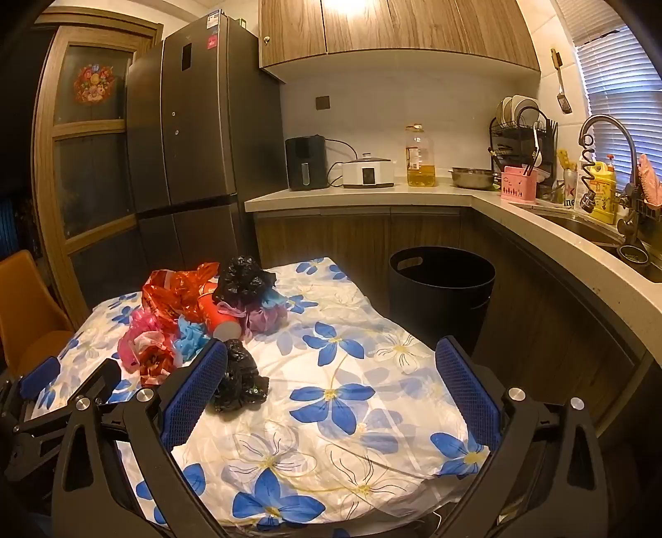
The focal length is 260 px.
Query: Estimate the distance between the camera and the black bin at (441, 289). In cm, please. Format: JSON
Result: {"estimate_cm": 38.2}
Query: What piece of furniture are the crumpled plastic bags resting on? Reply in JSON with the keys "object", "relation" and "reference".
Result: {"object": "crumpled plastic bags", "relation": "on", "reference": "table"}
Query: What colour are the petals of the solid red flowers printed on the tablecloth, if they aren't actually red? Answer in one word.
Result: Blue
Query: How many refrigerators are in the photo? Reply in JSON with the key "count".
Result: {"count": 1}
